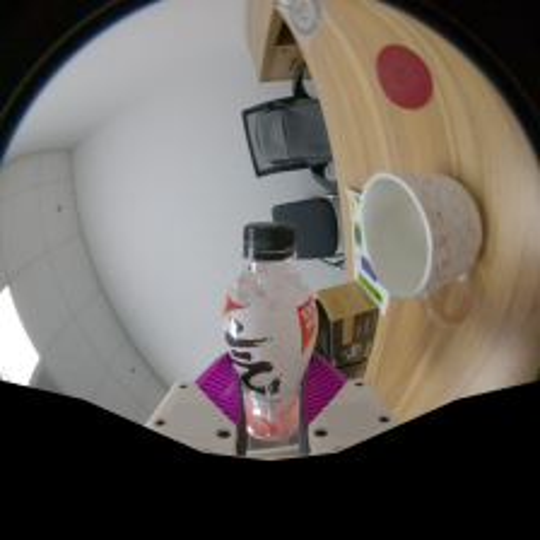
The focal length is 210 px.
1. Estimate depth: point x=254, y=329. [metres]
0.096
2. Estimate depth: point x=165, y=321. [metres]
1.768
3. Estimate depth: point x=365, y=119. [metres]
0.216
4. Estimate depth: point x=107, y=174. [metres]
1.199
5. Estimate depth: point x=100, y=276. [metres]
1.531
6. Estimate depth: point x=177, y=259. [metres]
1.546
